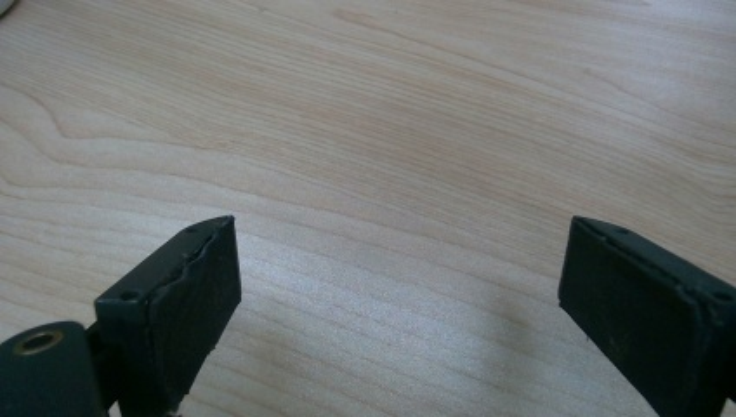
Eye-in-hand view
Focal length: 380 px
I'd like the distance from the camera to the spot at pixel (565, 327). About 11.4 centimeters.
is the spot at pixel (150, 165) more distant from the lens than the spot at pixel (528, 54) No.
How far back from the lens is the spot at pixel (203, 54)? About 17.0 centimeters.
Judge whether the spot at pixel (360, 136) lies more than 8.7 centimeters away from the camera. Yes.
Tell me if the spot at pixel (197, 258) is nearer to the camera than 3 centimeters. No.
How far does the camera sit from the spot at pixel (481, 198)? About 13.4 centimeters.
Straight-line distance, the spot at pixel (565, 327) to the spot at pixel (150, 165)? About 15.4 centimeters.
